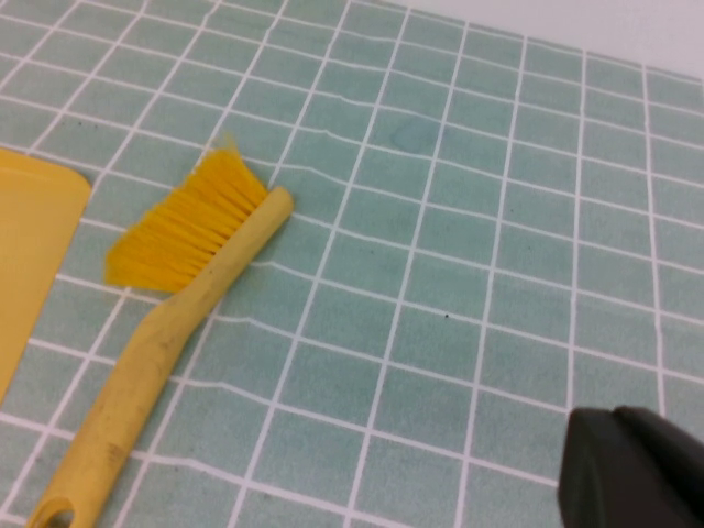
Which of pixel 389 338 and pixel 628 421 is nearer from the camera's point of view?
pixel 628 421

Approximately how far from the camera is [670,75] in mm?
543

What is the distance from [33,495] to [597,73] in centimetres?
48.5

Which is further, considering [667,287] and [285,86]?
[285,86]

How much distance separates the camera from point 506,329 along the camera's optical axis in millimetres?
373

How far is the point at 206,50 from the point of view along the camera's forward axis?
19.27 inches

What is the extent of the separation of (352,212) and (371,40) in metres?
0.183

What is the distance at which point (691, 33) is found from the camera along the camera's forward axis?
1.707 feet

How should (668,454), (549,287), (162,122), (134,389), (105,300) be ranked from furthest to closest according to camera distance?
(162,122)
(549,287)
(105,300)
(134,389)
(668,454)

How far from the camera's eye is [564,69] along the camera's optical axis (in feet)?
1.738

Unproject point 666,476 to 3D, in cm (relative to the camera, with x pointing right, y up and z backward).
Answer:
(4.3, -2.7, -9.1)

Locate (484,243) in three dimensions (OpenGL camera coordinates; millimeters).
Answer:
(83, 21, -410)

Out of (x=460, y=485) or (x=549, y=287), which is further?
(x=549, y=287)

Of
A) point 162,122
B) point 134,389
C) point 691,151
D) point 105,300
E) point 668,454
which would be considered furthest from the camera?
point 691,151

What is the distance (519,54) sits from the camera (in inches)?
21.09

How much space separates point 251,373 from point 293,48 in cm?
27.7

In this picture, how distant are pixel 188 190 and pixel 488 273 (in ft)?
0.596

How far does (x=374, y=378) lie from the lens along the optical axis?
0.343m

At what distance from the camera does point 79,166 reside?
0.407 m

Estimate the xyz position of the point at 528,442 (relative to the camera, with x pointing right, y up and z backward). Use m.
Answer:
(0.089, -0.082, -0.333)

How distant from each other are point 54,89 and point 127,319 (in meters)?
0.192

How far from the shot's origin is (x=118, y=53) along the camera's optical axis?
1.556 ft

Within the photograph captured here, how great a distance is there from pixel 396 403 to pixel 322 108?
0.228m
